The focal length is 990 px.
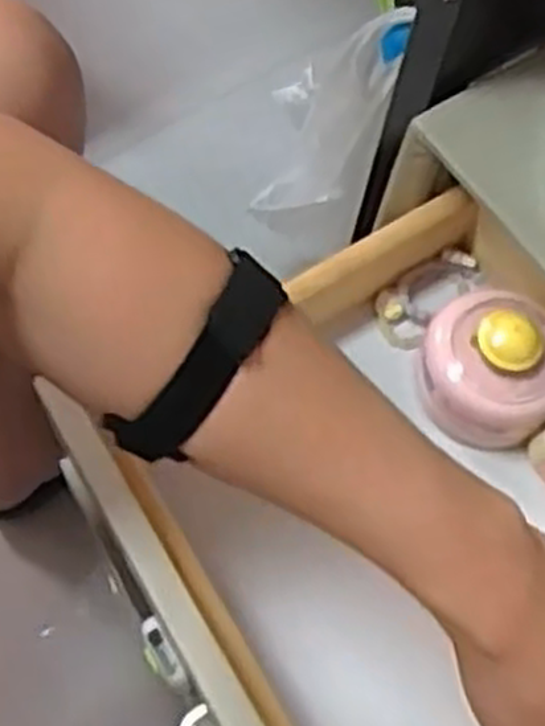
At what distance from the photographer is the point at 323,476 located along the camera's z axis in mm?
380

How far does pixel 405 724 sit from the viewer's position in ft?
1.968

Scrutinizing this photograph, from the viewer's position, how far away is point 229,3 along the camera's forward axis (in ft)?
3.856

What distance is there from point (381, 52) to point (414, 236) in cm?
13.5

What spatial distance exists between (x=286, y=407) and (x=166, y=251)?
7.6 centimetres

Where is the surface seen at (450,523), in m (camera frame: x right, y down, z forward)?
(0.064, 0.057, 0.405)

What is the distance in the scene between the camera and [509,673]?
16.49 inches

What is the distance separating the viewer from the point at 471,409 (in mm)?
592

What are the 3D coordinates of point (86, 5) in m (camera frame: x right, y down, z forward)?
(-0.236, -0.458, 1.208)

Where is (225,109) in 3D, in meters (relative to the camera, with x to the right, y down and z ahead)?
(-0.052, -0.286, 1.096)

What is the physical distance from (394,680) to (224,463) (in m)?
0.272

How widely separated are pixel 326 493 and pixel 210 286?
0.090 meters

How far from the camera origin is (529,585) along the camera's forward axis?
414 millimetres

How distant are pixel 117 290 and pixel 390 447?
131mm

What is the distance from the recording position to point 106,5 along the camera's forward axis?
1210 mm

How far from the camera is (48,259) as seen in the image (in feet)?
1.036

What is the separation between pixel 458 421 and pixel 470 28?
0.225 meters

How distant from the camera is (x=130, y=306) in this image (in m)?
0.330
